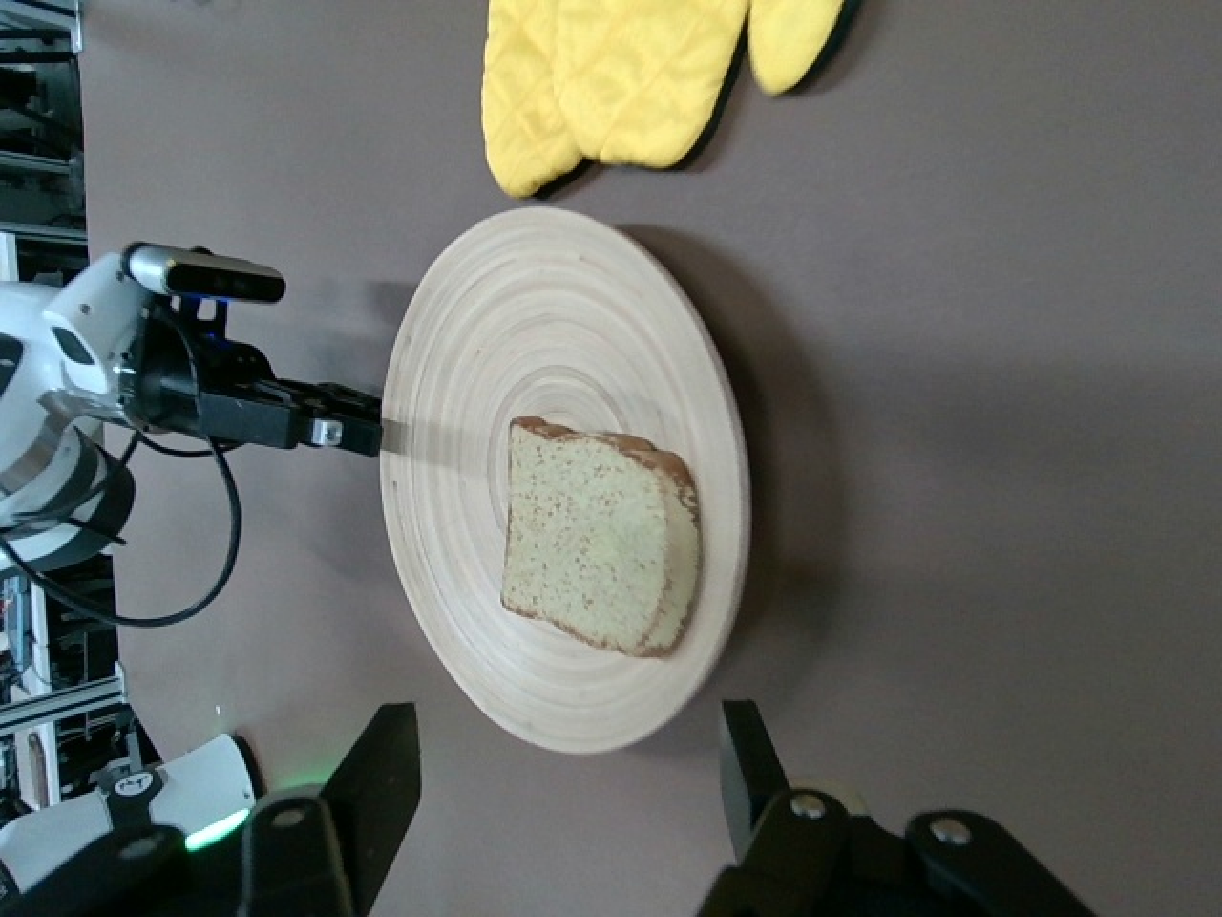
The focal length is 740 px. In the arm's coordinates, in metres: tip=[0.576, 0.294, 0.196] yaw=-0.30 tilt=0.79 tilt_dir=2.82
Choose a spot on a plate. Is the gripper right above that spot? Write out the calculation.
Plate: at (545, 316)
Where the gripper would land: (924, 568)
Gap right in the image ~ -0.208 m
Gap up in the image ~ 0.117 m
Image right, in the arm's axes = (cos(yaw), sin(yaw)) = (cos(-0.30), sin(-0.30)) = (0.955, -0.296)
Image up, in the arm's axes = (-sin(yaw), cos(yaw)) = (0.296, 0.955)
Move = gap right * image right + gap up * image up = -0.208 * (0.955, -0.296) + 0.117 * (0.296, 0.955) = (-0.164, 0.173) m
Goal = tip + move = (0.576, 0.294) + (-0.164, 0.173) = (0.412, 0.467) m
Length of the move = sqrt((-0.164)**2 + 0.173**2) = 0.238 m
Lined up (within 0.02 m)? 0.238 >= 0.02, so no
